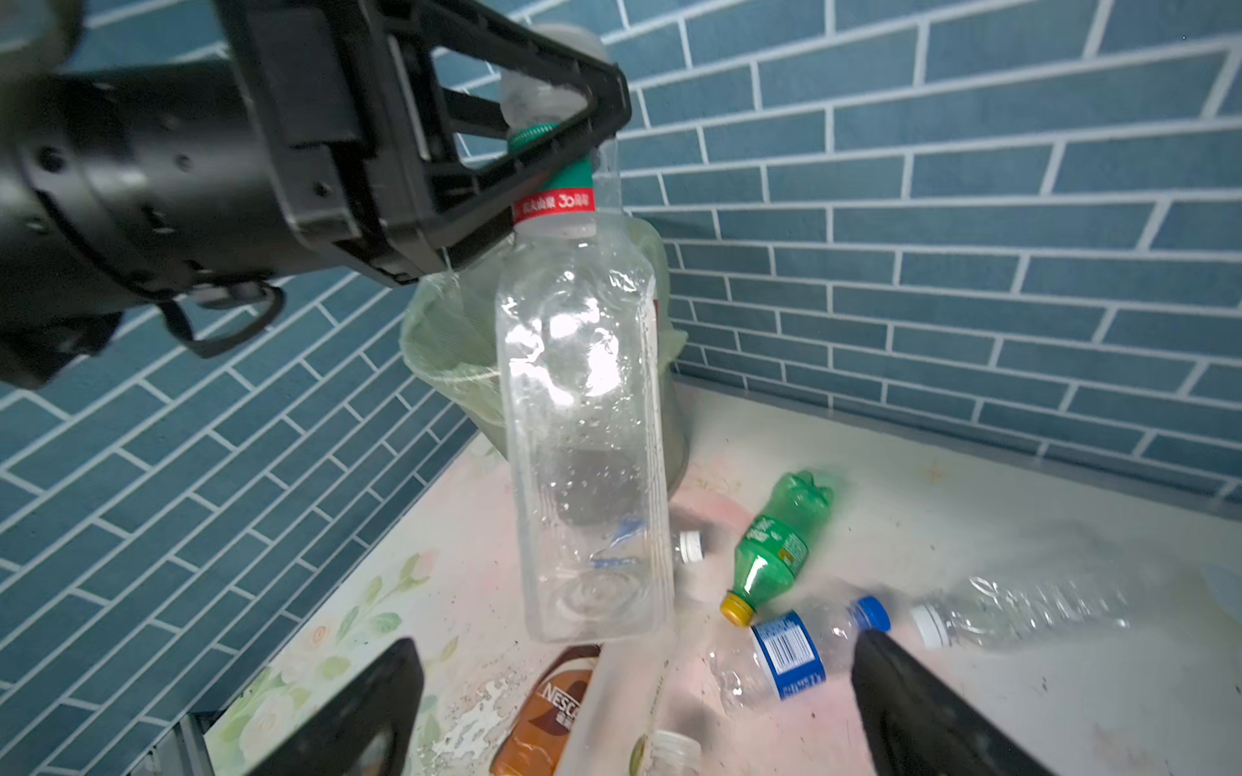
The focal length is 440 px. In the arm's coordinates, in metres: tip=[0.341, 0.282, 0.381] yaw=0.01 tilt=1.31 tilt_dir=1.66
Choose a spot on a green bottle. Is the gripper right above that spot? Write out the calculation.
Green bottle: pixel (770, 556)
Going straight down, the gripper lands: below the image
Offset right in the image ≈ 0.047 m
Offset up in the image ≈ 0.184 m
Image right, in the arm's axes = (cos(yaw), sin(yaw)) = (cos(0.01), sin(0.01)) = (1.000, 0.010)
Image up, in the arm's axes = (-sin(yaw), cos(yaw)) = (-0.010, 1.000)
Move = offset right × image right + offset up × image up = 0.047 × (1.000, 0.010) + 0.184 × (-0.010, 1.000) = (0.045, 0.184) m
New position = tip + move = (0.341, 0.282) + (0.045, 0.184) = (0.386, 0.466) m
Length of the move = √(0.045² + 0.184²) = 0.189 m
Lined up (within 0.02 m)? 0.189 ≥ 0.02, so no
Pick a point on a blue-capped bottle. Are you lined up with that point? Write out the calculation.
Blue-capped bottle: pixel (770, 661)
Going straight down, the gripper lands: below the image
Offset right in the image ≈ 0.027 m
Offset up in the image ≈ 0.101 m
Image right, in the arm's axes = (cos(yaw), sin(yaw)) = (cos(0.01), sin(0.01)) = (1.000, 0.010)
Image up, in the arm's axes = (-sin(yaw), cos(yaw)) = (-0.010, 1.000)
Move = offset right × image right + offset up × image up = 0.027 × (1.000, 0.010) + 0.101 × (-0.010, 1.000) = (0.026, 0.101) m
New position = tip + move = (0.341, 0.282) + (0.026, 0.101) = (0.367, 0.383) m
Length of the move = √(0.026² + 0.101²) = 0.104 m
Lined up (within 0.02 m)? 0.104 ≥ 0.02, so no
